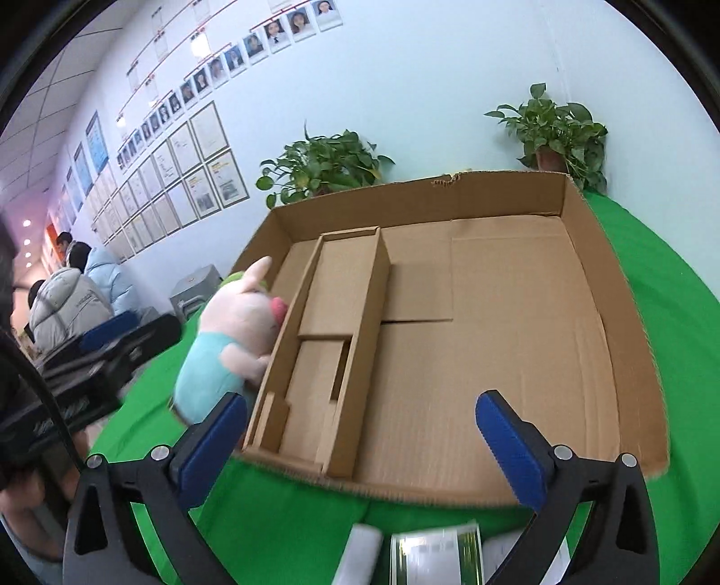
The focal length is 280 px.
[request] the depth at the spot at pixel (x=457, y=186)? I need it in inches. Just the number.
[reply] 10.9
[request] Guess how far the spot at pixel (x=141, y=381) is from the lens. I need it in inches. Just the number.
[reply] 15.5
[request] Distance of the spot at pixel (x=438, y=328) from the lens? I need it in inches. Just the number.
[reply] 9.4
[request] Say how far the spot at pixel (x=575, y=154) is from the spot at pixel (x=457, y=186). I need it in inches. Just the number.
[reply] 27.5
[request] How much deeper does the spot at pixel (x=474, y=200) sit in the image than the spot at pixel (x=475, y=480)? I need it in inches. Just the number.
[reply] 5.2
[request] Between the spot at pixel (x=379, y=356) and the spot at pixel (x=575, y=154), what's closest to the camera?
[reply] spot at pixel (x=379, y=356)
